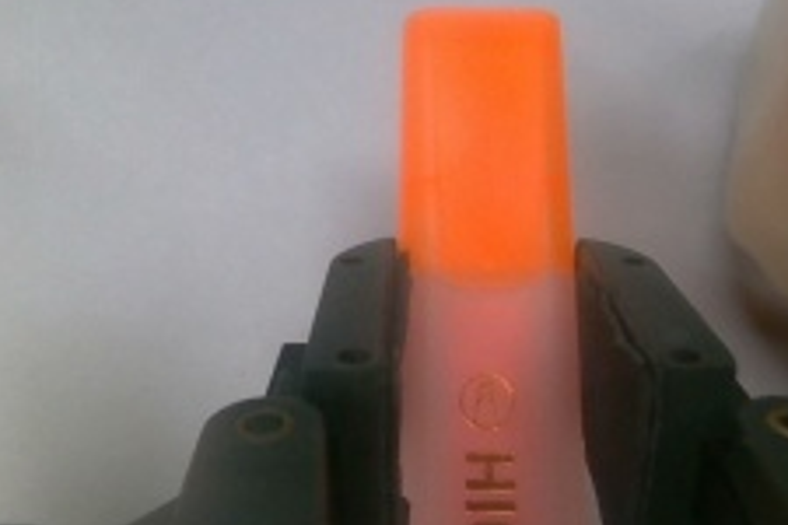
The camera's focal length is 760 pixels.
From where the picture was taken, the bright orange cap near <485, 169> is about 0.08 m away.
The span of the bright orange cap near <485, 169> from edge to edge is 0.02 m.
